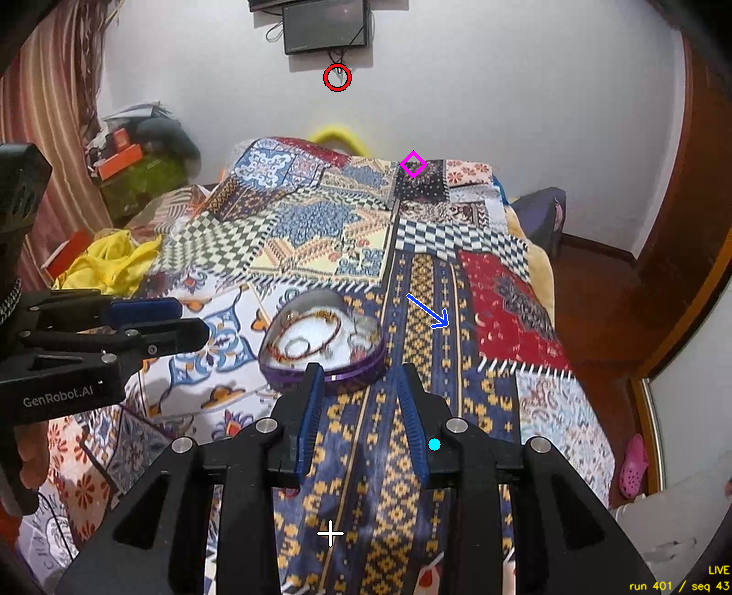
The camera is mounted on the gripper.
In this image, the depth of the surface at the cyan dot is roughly 7.1 centimeters.
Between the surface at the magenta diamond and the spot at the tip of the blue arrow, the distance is 61.8 centimeters.
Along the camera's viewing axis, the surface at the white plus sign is 13.3 centimeters out.
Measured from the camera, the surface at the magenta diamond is 71.3 centimeters away.
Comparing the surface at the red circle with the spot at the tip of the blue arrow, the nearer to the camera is the spot at the tip of the blue arrow.
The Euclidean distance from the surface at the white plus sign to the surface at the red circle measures 152.0 centimeters.
